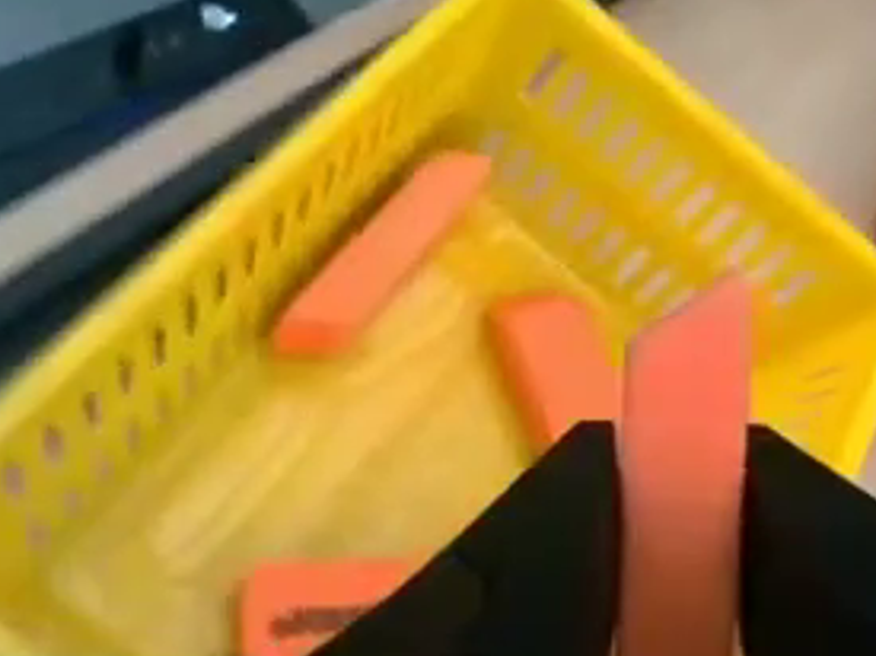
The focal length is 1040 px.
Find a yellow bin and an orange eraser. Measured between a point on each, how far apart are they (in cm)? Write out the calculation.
Yellow bin: at (173, 456), depth: about 19.2 cm
Orange eraser: at (387, 246), depth: about 20.5 cm
Offset in the image plane: about 5.5 cm
Depth offset = 20.5 - 19.2 = 1.3 cm
Total distance = sqrt(offset in the image plane^2 + depth offset^2) = sqrt(5.5^2 + 1.3^2) = 5.7 cm
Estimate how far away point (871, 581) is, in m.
0.07
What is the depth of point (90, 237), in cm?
20.0
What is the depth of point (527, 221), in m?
0.24
